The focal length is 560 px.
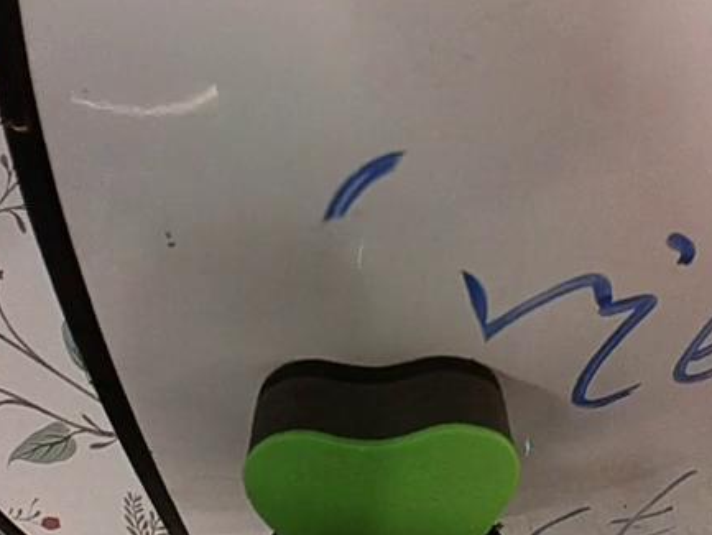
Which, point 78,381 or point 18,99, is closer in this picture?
point 18,99

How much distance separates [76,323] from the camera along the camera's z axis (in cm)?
8.0

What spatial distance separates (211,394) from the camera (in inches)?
3.55

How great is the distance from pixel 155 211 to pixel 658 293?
72 millimetres

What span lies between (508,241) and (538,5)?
31 millimetres

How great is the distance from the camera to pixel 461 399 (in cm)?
7.6

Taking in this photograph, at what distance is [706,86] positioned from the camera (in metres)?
0.053

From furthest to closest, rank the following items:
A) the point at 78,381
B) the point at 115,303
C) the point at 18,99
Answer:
the point at 78,381 > the point at 115,303 > the point at 18,99

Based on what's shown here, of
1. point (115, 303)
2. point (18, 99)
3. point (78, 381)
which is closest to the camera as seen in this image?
point (18, 99)

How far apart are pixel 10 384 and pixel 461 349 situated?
18.1cm

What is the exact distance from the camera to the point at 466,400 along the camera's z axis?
7.6 cm

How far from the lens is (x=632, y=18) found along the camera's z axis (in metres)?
0.050

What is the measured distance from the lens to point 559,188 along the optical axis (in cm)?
6.6

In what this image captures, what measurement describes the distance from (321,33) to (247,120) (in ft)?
0.044

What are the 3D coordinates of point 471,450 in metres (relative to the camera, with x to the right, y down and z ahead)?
(0.015, 0.024, 0.071)

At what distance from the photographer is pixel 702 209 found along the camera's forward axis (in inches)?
2.52

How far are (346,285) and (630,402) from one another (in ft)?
0.192

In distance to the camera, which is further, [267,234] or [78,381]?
[78,381]

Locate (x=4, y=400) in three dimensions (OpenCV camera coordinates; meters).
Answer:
(-0.135, 0.052, 0.183)

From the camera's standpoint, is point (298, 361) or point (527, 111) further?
point (298, 361)

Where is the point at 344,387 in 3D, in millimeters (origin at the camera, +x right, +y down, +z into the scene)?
(-2, 17, 81)

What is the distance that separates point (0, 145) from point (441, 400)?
7.81 inches

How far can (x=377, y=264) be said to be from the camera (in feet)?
0.242
